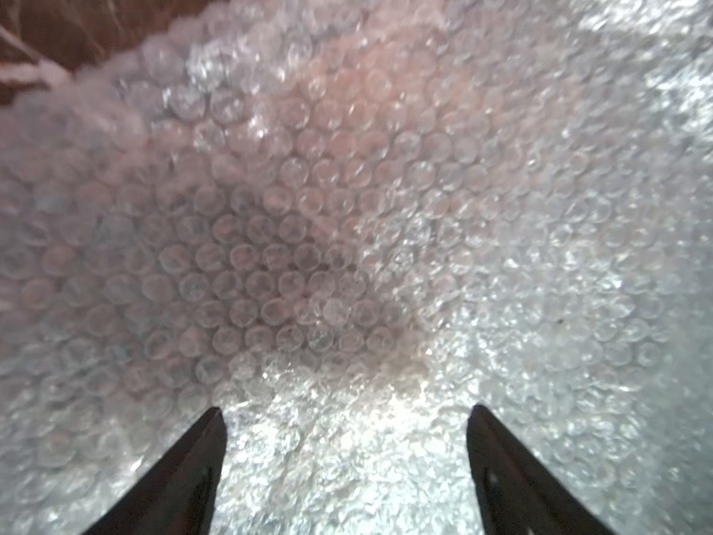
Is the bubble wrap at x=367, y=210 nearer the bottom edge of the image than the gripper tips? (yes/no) no
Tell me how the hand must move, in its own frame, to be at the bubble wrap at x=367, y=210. right by 0.8 centimetres, up by 4.5 centimetres and forward by 4.8 centimetres
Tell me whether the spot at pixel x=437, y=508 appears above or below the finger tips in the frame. below
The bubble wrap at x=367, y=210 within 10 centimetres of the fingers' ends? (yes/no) yes
